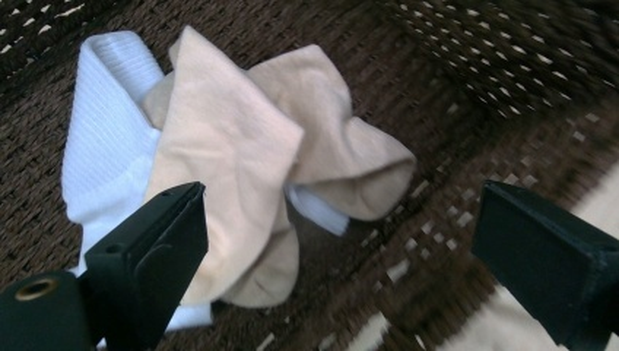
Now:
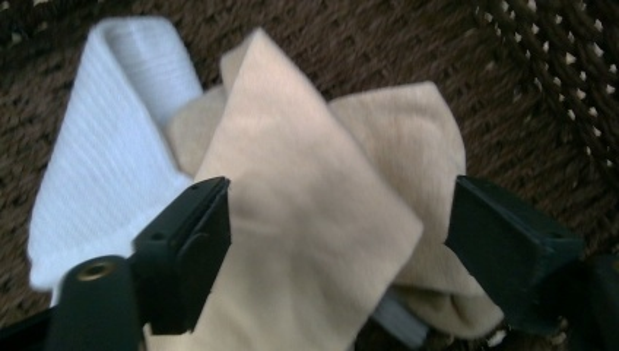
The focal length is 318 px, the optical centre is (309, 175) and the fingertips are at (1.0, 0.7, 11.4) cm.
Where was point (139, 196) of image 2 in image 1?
[129, 150]
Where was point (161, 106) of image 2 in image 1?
[137, 90]
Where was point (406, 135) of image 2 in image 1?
[304, 82]
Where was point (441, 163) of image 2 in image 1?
[326, 96]
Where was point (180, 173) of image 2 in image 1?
[153, 129]
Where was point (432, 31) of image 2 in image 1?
[328, 9]
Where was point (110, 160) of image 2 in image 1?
[107, 128]
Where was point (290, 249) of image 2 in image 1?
[230, 165]
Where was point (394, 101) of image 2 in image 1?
[292, 61]
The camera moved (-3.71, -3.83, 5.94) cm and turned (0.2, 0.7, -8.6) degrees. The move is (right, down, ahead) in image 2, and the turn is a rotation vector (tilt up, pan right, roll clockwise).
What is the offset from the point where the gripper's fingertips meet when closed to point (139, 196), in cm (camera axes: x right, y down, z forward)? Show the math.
Match in image 1: (129, 150)
Lens distortion: small
Without the rotation = (129, 150) rotated by (-0.2, -0.7, 8.6) degrees = (130, 124)
Parallax in y = 124 - 196 = -72 px
Pixels from centre = 124 - 175 = -51 px
Depth = (focal length × move down - pixels from centre × move ahead) / parallax = (318 × (-3.83) - (-51) × 5.94) / (-72) = (-1217.94 - (-302.94)) / (-72) = -915 / (-72) = 12.7 cm
Right of the camera = (x - centre x) × depth / focal length = (139 - 309) × 12.7 / 318 = -6.8 cm
Down from the camera = (y - centre y) × depth / focal length = (196 - 175) × 12.7 / 318 = 0.8 cm
Offset = (right, down, depth) - fingertips = (-6.8, 0.8, 12.7) - (1.0, 0.7, 11.4) = (-7.8, 0.1, 1.3) cm
Is that point where the fingertips would close? no
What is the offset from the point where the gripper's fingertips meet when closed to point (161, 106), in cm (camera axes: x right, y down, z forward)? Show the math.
Match in image 1: (137, 90)
Lens distortion: small
Without the rotation = (137, 90) rotated by (-0.2, -0.7, 8.6) degrees = (147, 65)
Parallax in y = 65 - 106 = -41 px
Pixels from centre = 65 - 175 = -110 px
Depth = (focal length × move down - pixels from centre × move ahead) / parallax = (318 × (-3.83) - (-110) × 5.94) / (-41) = (-1217.94 - (-653.4)) / (-41) = -564.54 / (-41) = 13.8 cm
Right of the camera = (x - centre x) × depth / focal length = (161 - 309) × 13.8 / 318 = -6.4 cm
Down from the camera = (y - centre y) × depth / focal length = (106 - 175) × 13.8 / 318 = -3.0 cm
Offset = (right, down, depth) - fingertips = (-6.4, -3.0, 13.8) - (1.0, 0.7, 11.4) = (-7.4, -3.7, 2.4) cm
Is that point where the fingertips would close? no
